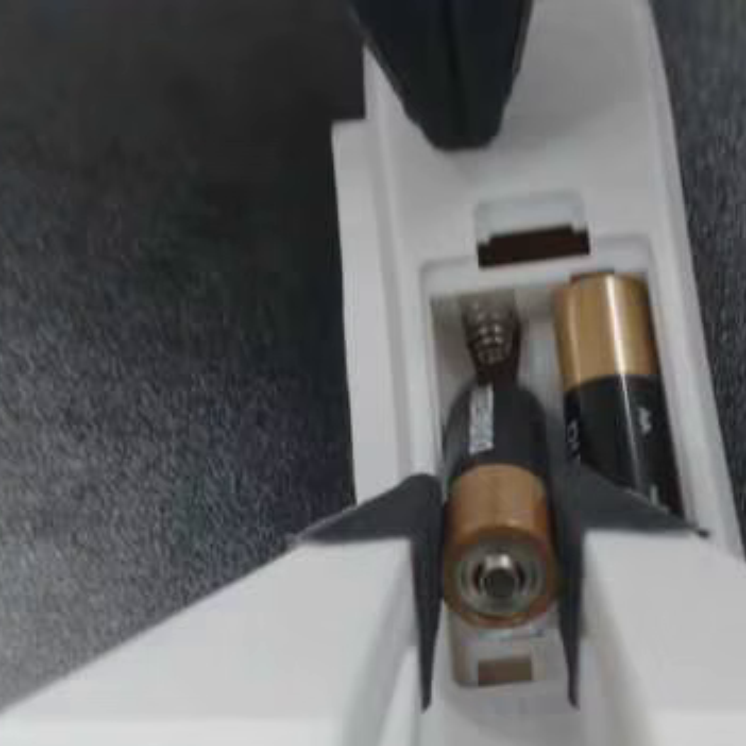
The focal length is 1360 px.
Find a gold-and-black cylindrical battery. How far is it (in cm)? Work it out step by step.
Pixel: (617, 430)
Opposite edges: (564, 405), (661, 390)
Size in the image = sqrt((661 - 564)^2 + (405 - 390)^2) = 98 px
Real size: about 1.3 cm
Depth = focal length * real size / size in the image = 1360 * 1.3 / 98 = 18.0 cm
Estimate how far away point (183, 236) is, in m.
0.225
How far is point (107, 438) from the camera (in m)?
0.212
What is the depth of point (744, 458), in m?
0.202
